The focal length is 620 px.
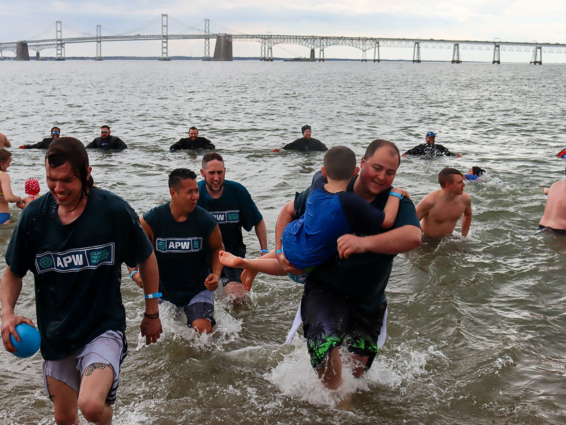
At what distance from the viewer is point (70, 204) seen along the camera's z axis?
358 cm

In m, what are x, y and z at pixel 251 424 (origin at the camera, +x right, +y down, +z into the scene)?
(-0.25, 1.67, 4.98)

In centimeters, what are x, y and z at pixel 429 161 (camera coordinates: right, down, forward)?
(442, -156, 1890)

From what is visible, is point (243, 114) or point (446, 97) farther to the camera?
point (446, 97)

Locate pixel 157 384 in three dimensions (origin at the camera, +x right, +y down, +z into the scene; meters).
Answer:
(-1.13, 1.54, 5.59)

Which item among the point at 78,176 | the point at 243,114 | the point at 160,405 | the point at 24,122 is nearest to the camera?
the point at 78,176

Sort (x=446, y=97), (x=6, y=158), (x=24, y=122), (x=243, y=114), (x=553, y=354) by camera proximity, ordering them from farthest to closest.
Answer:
(x=446, y=97) > (x=243, y=114) > (x=24, y=122) > (x=6, y=158) > (x=553, y=354)

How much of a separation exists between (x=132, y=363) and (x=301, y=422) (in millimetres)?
1878

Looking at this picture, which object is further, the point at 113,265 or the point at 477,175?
the point at 477,175

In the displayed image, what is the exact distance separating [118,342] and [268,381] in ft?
6.99

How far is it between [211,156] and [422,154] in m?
14.0

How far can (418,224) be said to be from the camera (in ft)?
13.6

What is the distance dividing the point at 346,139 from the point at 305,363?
20810mm

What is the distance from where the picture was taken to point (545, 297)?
799cm

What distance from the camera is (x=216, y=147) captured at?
2208 centimetres

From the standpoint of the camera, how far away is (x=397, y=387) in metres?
5.63

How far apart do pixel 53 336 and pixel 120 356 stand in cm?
43

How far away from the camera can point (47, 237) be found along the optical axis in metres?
3.60

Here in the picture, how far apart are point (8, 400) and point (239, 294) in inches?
103

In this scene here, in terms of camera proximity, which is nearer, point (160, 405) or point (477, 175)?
point (160, 405)

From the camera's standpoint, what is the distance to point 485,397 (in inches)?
218

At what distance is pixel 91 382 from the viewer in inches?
144

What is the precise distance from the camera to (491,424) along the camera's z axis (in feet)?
16.8
